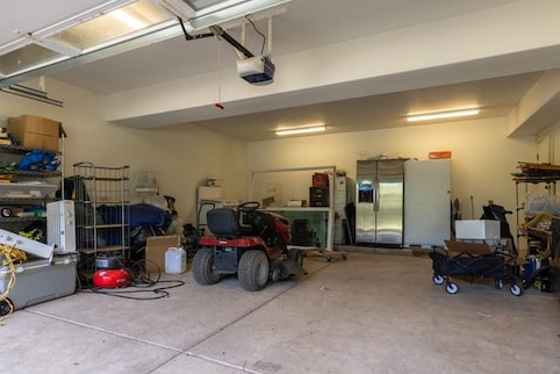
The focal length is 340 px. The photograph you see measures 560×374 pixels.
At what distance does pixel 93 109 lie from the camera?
5.23 metres

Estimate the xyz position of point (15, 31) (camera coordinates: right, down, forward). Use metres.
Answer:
(-2.12, -1.24, 2.64)

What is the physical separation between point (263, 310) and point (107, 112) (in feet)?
13.9

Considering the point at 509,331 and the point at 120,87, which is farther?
the point at 120,87

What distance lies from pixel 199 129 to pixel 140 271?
3950 mm

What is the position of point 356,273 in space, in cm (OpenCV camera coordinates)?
(109, 126, 497)

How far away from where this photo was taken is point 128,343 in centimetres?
238

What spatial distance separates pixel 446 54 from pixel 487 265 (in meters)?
2.28

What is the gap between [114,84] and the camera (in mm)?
4947

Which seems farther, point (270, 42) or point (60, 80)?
point (60, 80)

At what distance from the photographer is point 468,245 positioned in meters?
4.16

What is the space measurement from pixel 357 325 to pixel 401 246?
4.91m

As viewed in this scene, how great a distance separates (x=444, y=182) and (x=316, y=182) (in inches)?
102

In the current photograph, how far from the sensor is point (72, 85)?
16.1 ft

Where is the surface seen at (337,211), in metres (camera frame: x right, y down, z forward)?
(1.33, 0.61, 8.16)

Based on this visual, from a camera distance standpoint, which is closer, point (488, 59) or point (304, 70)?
point (488, 59)

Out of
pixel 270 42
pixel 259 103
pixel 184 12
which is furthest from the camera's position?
pixel 259 103

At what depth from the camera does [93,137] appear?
523 centimetres

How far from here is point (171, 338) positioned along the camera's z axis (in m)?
2.48

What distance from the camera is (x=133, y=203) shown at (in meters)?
5.68

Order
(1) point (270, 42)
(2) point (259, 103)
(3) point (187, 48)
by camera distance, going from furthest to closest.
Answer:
1. (2) point (259, 103)
2. (3) point (187, 48)
3. (1) point (270, 42)

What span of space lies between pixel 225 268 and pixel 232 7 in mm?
2798

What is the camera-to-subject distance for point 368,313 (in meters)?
3.20
